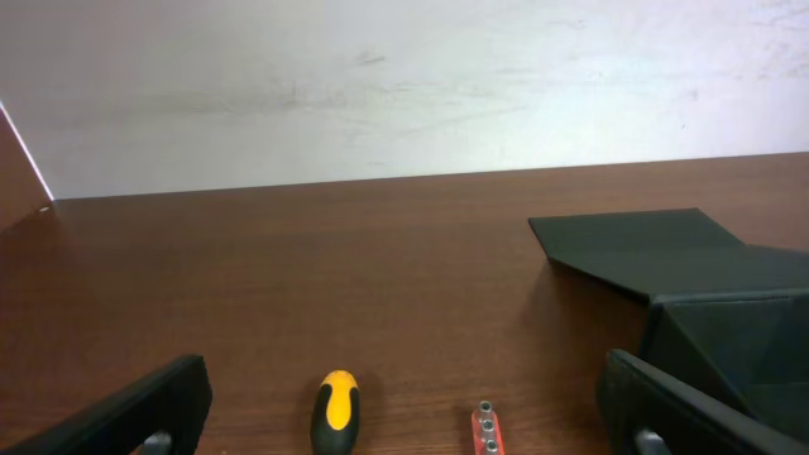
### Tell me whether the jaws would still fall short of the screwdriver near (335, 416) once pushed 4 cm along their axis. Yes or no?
Yes

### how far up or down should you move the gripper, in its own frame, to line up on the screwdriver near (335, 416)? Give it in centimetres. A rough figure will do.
14 down

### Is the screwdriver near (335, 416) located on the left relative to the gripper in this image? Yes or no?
Yes

